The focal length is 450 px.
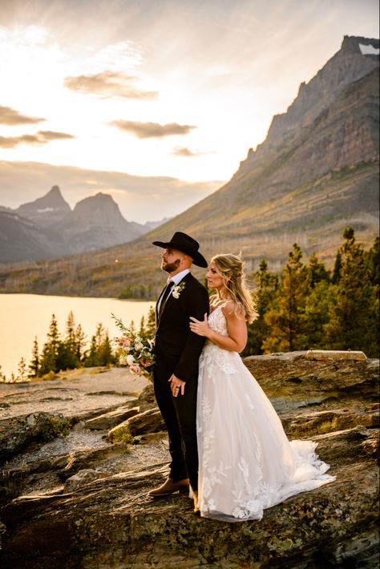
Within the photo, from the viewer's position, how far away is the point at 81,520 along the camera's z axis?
5.97 meters

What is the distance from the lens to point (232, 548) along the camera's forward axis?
530cm

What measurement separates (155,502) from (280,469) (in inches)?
69.1

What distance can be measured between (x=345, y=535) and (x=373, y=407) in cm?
653

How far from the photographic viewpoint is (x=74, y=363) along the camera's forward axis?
4900cm

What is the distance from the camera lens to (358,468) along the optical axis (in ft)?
19.7

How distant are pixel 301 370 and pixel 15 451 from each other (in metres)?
8.48

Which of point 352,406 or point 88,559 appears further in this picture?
point 352,406

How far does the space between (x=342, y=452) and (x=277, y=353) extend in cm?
836

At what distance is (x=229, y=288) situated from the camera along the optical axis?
5.96 m

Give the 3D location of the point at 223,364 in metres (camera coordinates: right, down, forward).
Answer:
(0.43, 1.04, 5.80)

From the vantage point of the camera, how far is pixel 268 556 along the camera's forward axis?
17.2 ft

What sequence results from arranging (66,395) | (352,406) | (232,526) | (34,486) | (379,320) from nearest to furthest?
(232,526)
(34,486)
(352,406)
(66,395)
(379,320)

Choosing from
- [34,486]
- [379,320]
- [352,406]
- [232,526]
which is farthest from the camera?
[379,320]

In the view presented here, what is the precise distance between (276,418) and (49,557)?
352 cm

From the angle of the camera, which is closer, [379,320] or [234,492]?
[234,492]

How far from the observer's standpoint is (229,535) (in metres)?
5.36

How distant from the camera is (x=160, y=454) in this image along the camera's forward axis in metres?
10.8

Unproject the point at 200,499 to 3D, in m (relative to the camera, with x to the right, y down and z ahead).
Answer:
(0.14, 2.70, 5.58)

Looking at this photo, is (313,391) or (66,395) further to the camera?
(66,395)

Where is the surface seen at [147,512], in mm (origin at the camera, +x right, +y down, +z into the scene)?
(-560, 2976, 5812)

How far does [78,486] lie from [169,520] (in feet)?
8.77

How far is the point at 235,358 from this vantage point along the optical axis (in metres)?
5.85
